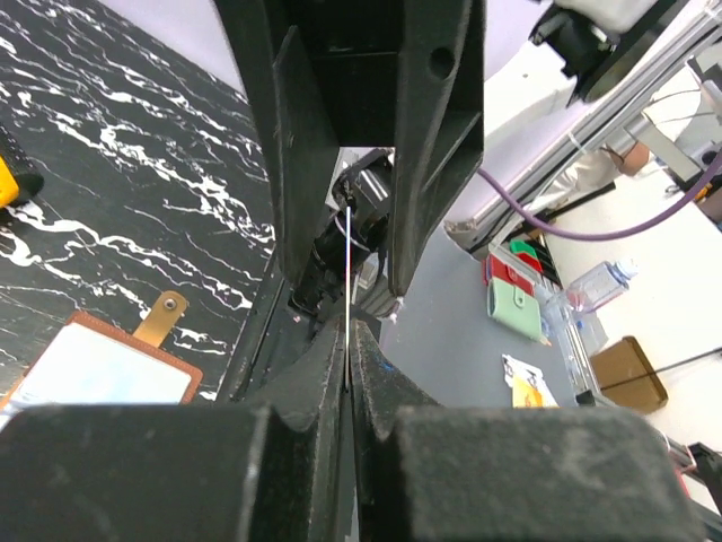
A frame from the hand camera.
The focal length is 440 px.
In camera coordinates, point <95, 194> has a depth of 16 inches.
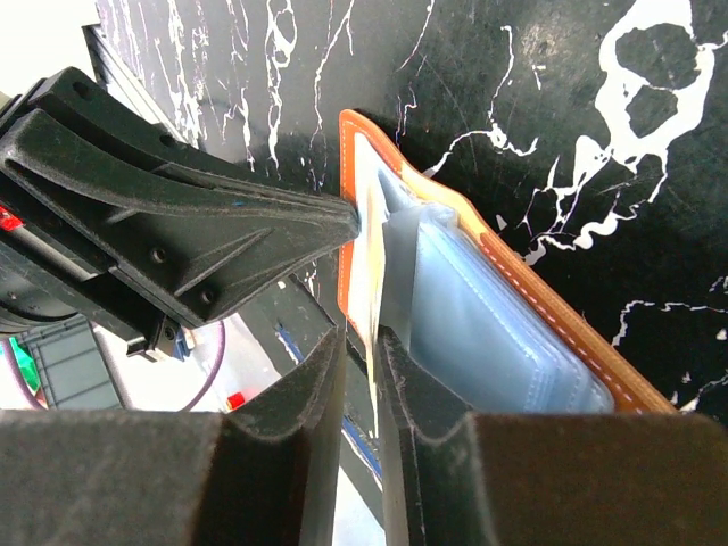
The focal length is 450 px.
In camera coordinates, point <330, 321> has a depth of 11 inches.
